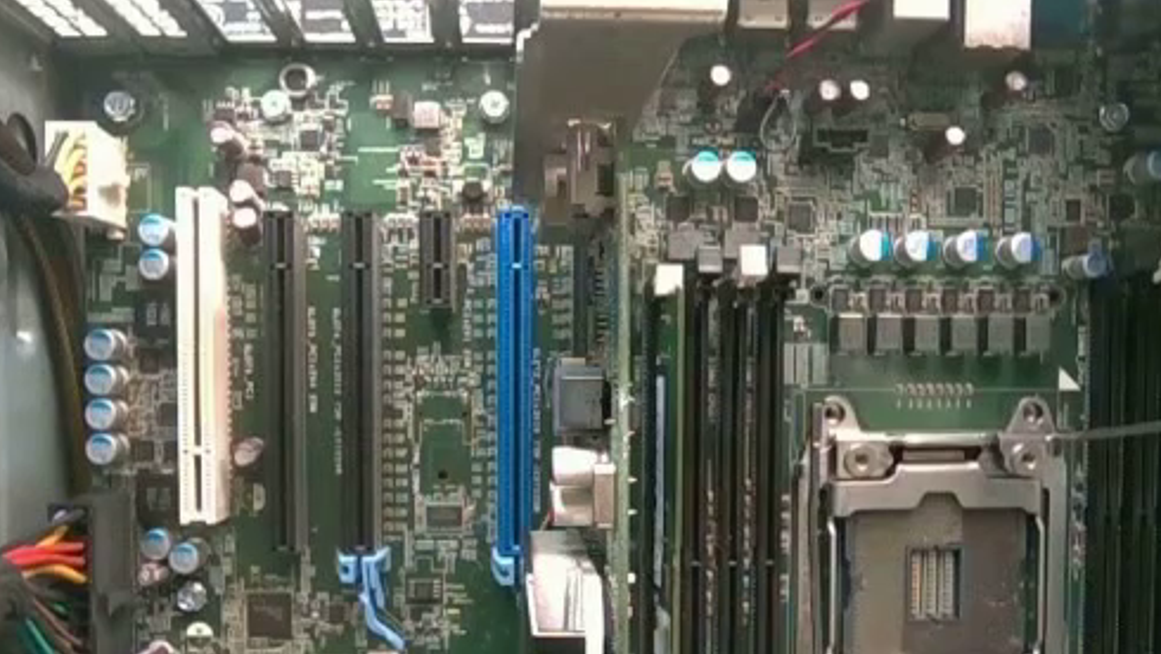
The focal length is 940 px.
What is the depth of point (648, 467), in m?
0.251
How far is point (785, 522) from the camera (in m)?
0.254
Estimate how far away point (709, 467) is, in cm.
25.2
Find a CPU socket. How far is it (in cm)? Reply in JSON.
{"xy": [932, 531], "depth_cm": 25.6}
